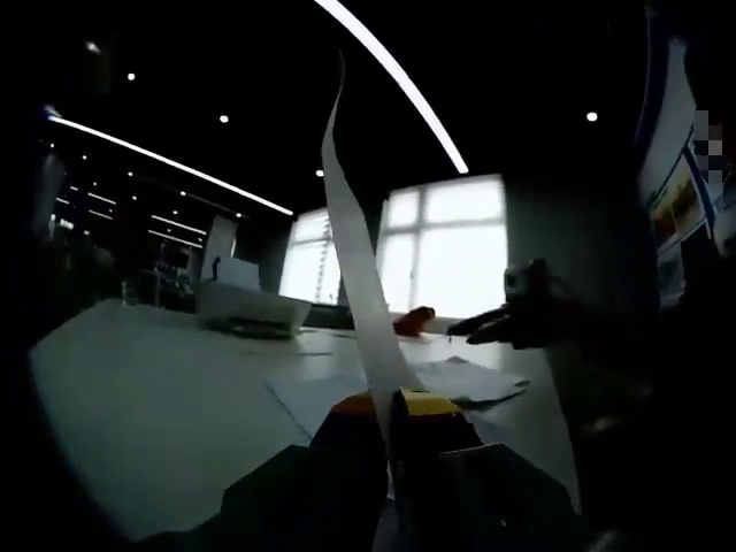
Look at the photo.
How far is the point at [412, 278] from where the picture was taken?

9.7 feet

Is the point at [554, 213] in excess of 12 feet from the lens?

nope

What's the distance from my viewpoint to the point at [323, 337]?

3.2 feet

